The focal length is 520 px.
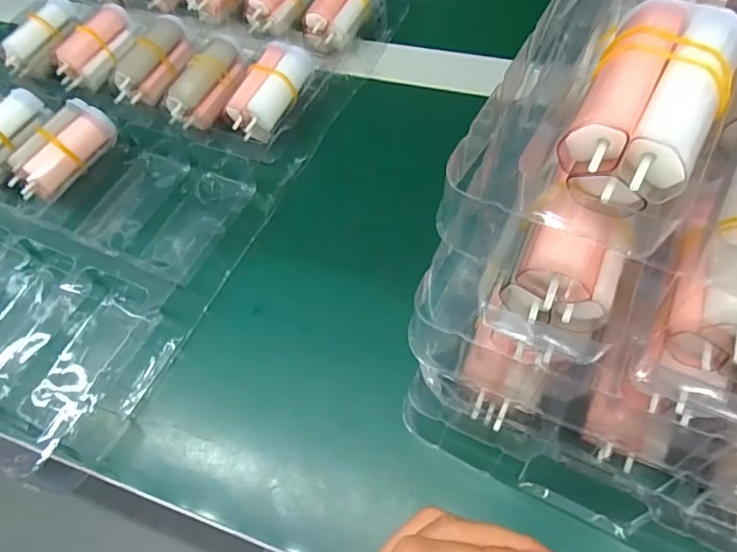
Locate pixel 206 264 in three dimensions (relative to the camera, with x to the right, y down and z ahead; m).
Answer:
(-0.093, -0.007, 0.301)

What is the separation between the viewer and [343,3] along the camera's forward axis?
1.206ft

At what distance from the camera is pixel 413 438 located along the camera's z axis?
245mm

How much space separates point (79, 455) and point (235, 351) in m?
0.085

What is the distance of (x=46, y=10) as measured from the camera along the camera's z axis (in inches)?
15.40

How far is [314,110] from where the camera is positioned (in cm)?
35.4

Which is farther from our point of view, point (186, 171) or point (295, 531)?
point (186, 171)

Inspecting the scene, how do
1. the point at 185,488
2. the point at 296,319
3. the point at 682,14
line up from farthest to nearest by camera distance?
the point at 296,319 > the point at 185,488 > the point at 682,14

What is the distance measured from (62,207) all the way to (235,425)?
7.26 inches

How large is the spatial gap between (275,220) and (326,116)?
88mm

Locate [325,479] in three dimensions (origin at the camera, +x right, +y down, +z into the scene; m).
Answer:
(-0.020, 0.093, 0.239)

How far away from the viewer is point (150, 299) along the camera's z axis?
0.943 feet

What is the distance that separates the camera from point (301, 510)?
0.765 feet

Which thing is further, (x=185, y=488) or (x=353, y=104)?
(x=353, y=104)

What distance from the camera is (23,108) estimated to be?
0.337 metres

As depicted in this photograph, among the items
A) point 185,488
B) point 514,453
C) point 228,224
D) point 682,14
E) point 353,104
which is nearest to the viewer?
point 682,14

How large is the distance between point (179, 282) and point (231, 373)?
6.4 cm

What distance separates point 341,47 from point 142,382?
259 mm

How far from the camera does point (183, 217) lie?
1.057ft

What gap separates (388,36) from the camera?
39.1cm

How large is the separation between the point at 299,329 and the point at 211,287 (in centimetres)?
5.8

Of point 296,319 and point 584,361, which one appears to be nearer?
point 584,361

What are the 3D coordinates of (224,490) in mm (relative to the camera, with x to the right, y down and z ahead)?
(-66, 98, 240)
